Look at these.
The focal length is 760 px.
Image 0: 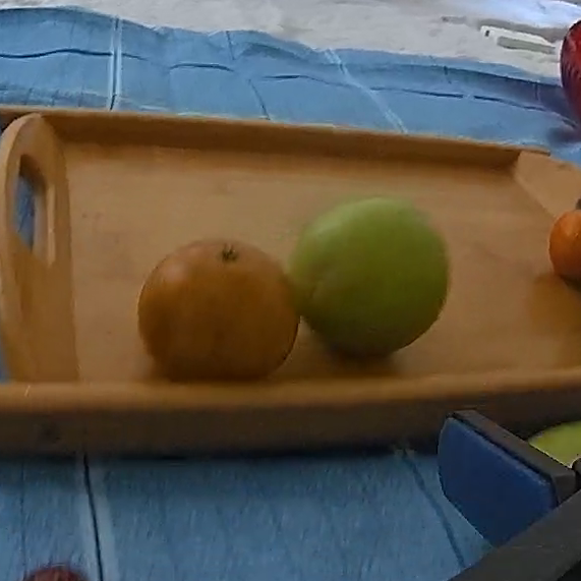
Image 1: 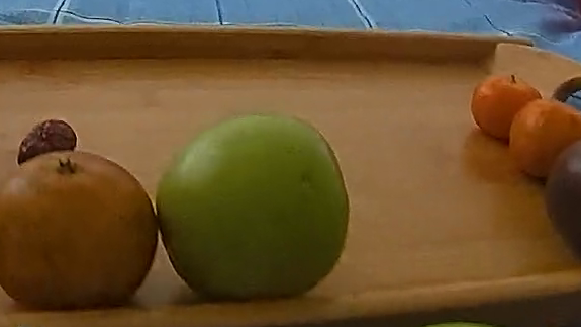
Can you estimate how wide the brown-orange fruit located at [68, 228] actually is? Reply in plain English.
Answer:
A grasp on the brown-orange fruit located at [68, 228] requires a jaw opening of about 5.0 cm.
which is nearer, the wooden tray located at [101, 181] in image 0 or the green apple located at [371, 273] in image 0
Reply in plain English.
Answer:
From the camera's viewpoint, the closer of the wooden tray located at [101, 181] in image 0 and the green apple located at [371, 273] in image 0 is the green apple.
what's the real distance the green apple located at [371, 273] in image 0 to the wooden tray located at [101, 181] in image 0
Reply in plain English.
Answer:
Going straight from the green apple located at [371, 273] in image 0 to the wooden tray located at [101, 181] in image 0 covers 18.3 cm.
